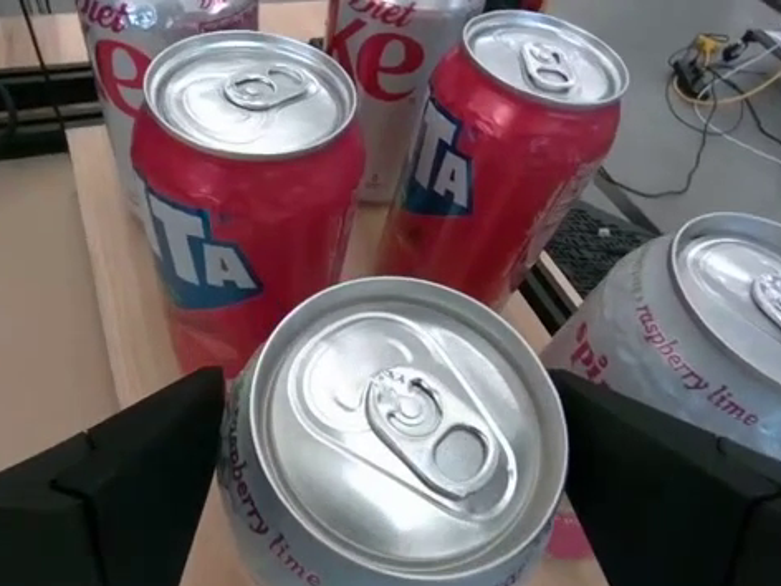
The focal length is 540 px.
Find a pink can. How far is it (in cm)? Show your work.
Position in the image: (389, 446)
Edges: (220, 437), (568, 437)
Size in the image = 568 − 220 = 348 px
Real size ≈ 5.9 cm
Depth = focal length × real size ÷ size in the image = 540 × 5.9 ÷ 348 = 9.2 cm
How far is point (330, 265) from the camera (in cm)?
16.3
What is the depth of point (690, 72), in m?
2.493
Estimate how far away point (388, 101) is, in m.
0.238
